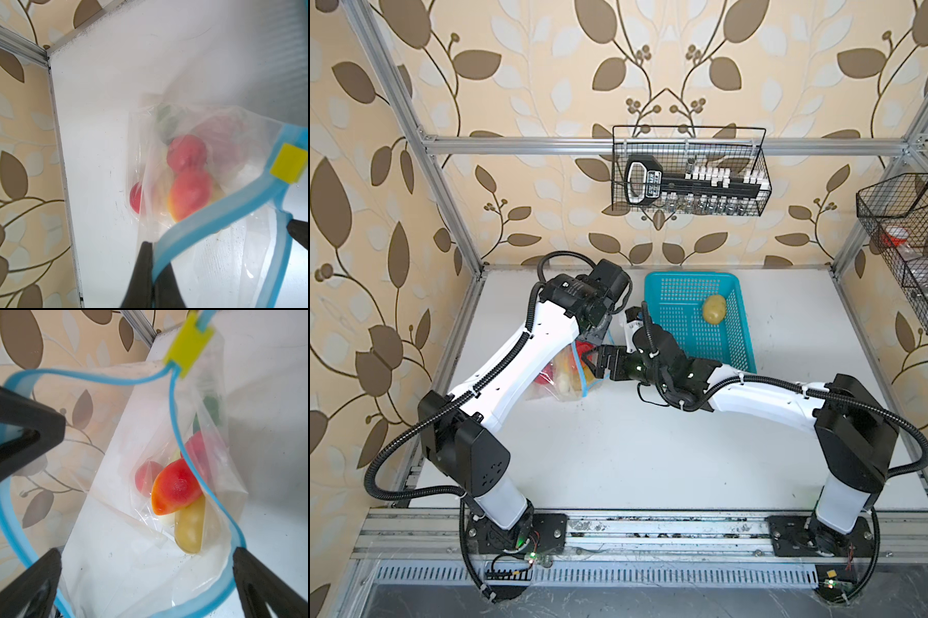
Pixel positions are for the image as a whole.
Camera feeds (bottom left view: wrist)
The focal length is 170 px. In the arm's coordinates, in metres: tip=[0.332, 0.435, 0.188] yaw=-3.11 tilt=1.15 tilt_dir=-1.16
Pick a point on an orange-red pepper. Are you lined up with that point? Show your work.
Orange-red pepper: at (175, 487)
Spot straight below the gripper: (239, 564)
Error right in the image ≈ -0.028 m
Error up in the image ≈ 0.074 m
Image right, in the arm's axes = (cos(yaw), sin(yaw)) = (cos(-3.11), sin(-3.11)) = (-1.000, -0.032)
Image up, in the arm's axes = (-sin(yaw), cos(yaw)) = (0.032, -1.000)
Move = error right × image right + error up × image up = -0.028 × (-1.000, -0.032) + 0.074 × (0.032, -1.000) = (0.030, -0.073) m
Target = tip + move = (0.332, 0.435) + (0.030, -0.073) = (0.362, 0.362) m
Distance to move = √(0.030² + (-0.073)²) = 0.079 m
Lined up (within 0.02 m)? 0.079 ≥ 0.02, so no
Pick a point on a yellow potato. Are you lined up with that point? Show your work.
Yellow potato: at (189, 525)
Spot straight below the gripper: (239, 564)
Error right in the image ≈ -0.032 m
Error up in the image ≈ 0.038 m
Image right, in the arm's axes = (cos(yaw), sin(yaw)) = (cos(-3.11), sin(-3.11)) = (-1.000, -0.032)
Image up, in the arm's axes = (-sin(yaw), cos(yaw)) = (0.032, -1.000)
Move = error right × image right + error up × image up = -0.032 × (-1.000, -0.032) + 0.038 × (0.032, -1.000) = (0.033, -0.037) m
Target = tip + move = (0.332, 0.435) + (0.033, -0.037) = (0.365, 0.398) m
Distance to move = √(0.033² + (-0.037)²) = 0.050 m
Lined up (within 0.02 m)? 0.050 ≥ 0.02, so no
